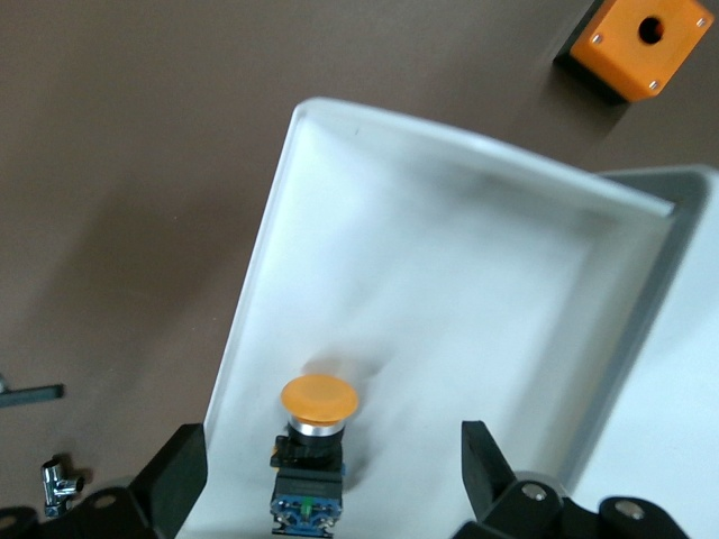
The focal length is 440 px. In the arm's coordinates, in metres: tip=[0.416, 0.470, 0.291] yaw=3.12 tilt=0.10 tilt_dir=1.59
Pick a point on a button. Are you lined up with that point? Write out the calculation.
Button: at (310, 450)
Spot straight below the gripper: (340, 349)
Gap right in the image ≈ -0.016 m
Gap up in the image ≈ -0.046 m
Image right, in the arm's axes = (cos(yaw), sin(yaw)) = (cos(3.12), sin(3.12)) = (-1.000, 0.022)
Image up, in the arm's axes = (-sin(yaw), cos(yaw)) = (-0.022, -1.000)
Move = gap right · image right + gap up · image up = -0.016 · (-1.000, 0.022) + (-0.046) · (-0.022, -1.000) = (0.017, 0.046) m
Target = tip + move = (0.416, 0.470) + (0.017, 0.046) = (0.433, 0.516) m
Length of the move = √(0.017² + 0.046²) = 0.049 m
Lined up (within 0.02 m)? 0.049 ≥ 0.02, so no
